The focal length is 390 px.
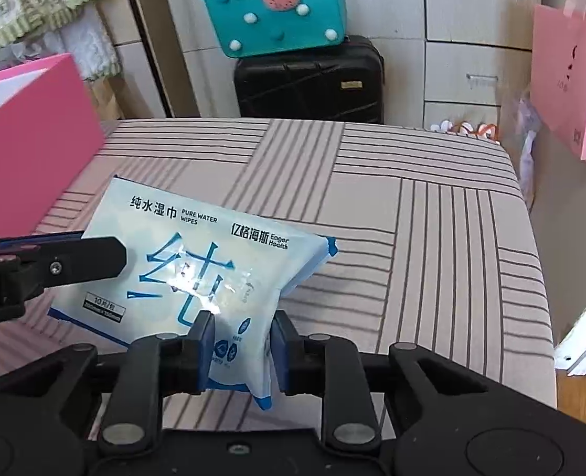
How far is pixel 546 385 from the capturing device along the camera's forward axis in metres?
0.168

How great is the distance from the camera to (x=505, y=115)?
3.255 ft

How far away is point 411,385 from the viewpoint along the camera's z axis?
0.250 ft

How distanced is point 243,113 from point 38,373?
0.918 meters

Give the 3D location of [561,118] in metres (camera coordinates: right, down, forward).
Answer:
(0.568, -0.240, 0.644)

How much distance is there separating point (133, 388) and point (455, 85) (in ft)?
3.831

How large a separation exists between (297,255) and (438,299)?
0.107 meters

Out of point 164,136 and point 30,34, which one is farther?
point 30,34

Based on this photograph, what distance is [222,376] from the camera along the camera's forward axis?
0.140m

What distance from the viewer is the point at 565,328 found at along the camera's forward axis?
74.2 centimetres

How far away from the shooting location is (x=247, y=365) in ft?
0.456

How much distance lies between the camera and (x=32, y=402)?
56 millimetres

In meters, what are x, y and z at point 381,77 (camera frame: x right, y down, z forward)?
(0.212, -0.367, 0.836)

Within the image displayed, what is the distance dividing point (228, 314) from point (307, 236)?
4.4cm

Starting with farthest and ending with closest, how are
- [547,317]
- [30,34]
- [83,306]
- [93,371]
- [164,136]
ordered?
[30,34], [164,136], [547,317], [83,306], [93,371]

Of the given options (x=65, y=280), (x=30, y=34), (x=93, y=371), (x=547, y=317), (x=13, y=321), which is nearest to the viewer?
(x=93, y=371)

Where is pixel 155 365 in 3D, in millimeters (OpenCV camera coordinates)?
(-30, 29, 81)

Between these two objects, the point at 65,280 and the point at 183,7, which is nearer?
the point at 65,280

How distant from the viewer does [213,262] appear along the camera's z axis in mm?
158

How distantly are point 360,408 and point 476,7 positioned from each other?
43.52 inches

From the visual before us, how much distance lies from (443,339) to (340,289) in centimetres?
6.6

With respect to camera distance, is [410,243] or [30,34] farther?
[30,34]

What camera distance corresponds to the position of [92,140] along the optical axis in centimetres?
35.8
